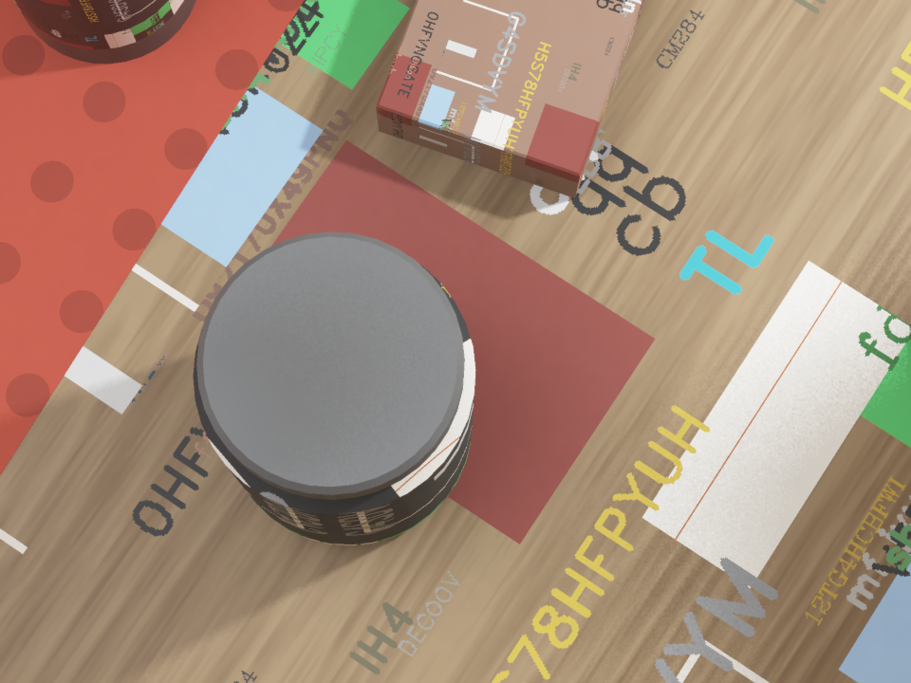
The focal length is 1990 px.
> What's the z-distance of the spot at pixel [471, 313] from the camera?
68 cm
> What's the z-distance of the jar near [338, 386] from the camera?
55 cm
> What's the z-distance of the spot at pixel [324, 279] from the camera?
56 cm
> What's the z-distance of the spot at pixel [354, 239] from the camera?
56 cm
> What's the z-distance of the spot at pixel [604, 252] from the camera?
68 cm
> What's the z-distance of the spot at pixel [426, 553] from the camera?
66 cm
